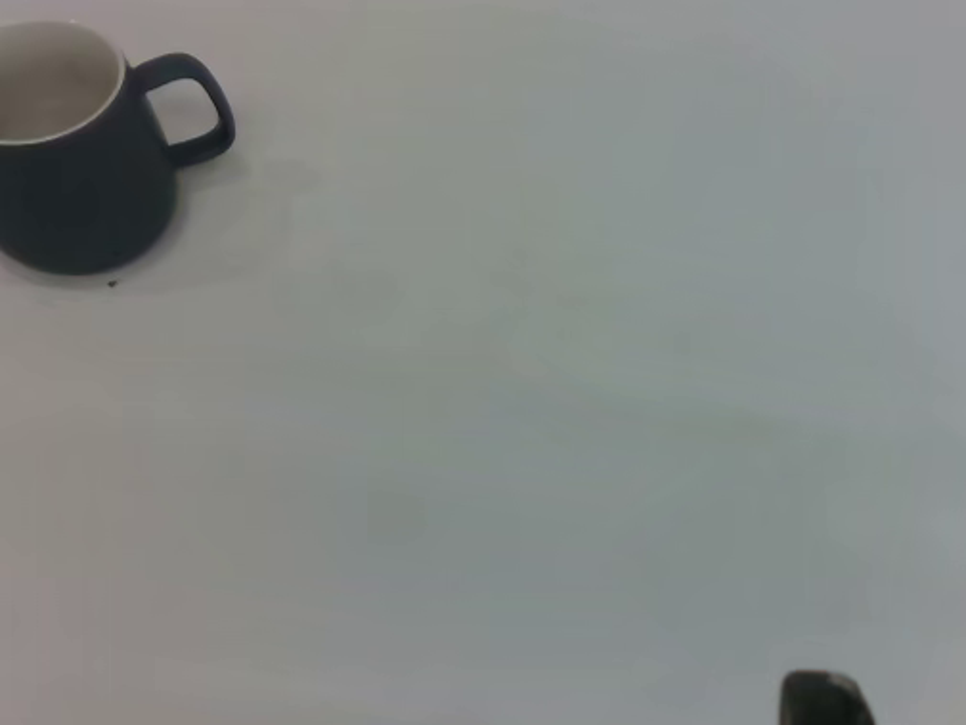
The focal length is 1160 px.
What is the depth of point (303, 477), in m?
0.514
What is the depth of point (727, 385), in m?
0.556
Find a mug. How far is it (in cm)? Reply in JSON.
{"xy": [87, 148], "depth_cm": 49.2}
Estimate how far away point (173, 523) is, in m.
0.498
